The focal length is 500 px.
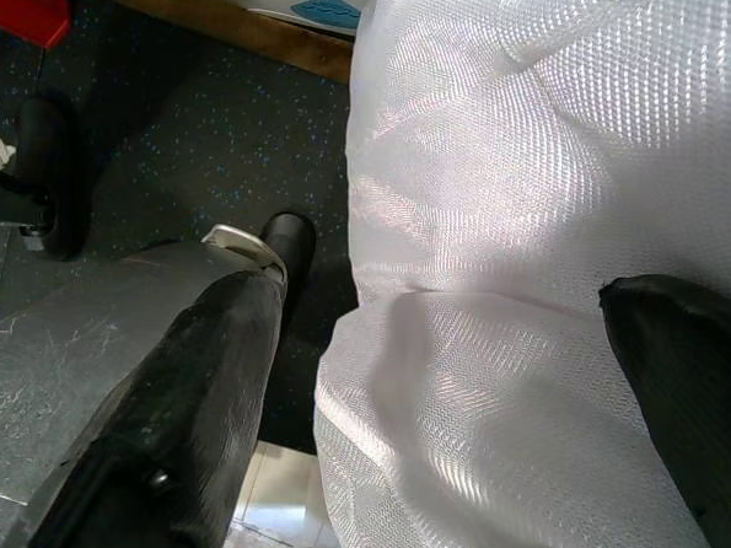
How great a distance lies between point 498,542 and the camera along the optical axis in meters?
0.099

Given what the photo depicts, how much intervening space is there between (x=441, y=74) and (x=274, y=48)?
0.488m

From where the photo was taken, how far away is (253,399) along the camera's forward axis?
8.2 cm

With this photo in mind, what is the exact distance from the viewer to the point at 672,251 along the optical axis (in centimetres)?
9.0

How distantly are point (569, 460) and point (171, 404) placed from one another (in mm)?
78

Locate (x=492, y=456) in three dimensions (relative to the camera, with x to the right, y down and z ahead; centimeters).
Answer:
(2.8, 4.0, 10.9)

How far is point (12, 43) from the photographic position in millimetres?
572

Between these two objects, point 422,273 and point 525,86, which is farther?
point 422,273

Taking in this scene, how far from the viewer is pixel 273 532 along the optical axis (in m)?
0.752

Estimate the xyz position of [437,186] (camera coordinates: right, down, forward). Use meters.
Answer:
(0.024, -0.029, 0.164)

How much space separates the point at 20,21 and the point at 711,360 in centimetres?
70.4

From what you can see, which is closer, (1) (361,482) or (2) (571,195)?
(2) (571,195)

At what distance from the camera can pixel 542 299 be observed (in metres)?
0.127

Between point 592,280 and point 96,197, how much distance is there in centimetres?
63.0

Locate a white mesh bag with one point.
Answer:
(541, 171)

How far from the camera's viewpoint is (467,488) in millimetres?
111

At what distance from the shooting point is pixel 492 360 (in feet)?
0.428
